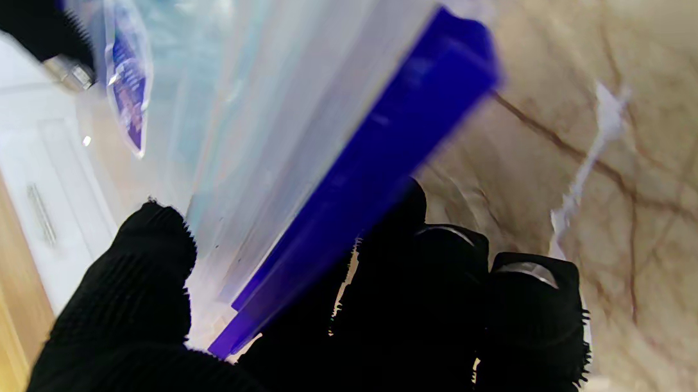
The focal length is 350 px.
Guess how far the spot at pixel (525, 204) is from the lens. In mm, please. 109 millimetres
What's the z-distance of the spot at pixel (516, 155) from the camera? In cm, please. 11 centimetres
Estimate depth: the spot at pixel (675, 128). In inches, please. 3 inches
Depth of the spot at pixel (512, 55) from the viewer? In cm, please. 10 centimetres
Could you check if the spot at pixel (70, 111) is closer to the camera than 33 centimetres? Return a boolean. false
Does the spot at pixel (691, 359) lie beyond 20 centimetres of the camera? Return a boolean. false
